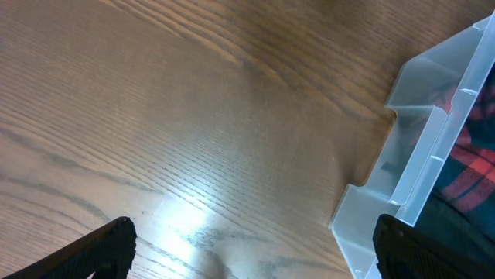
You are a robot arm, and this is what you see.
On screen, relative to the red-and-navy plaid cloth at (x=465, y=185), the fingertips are lower.
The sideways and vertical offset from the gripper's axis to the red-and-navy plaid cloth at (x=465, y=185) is 20.8 centimeters right and 7.2 centimeters down.
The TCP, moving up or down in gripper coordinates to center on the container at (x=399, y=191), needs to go 5.1 centimeters down.
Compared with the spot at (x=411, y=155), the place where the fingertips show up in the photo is lower.
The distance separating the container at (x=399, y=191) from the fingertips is 15.7 centimeters.
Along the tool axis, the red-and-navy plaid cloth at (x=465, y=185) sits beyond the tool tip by 12.5 centimeters.
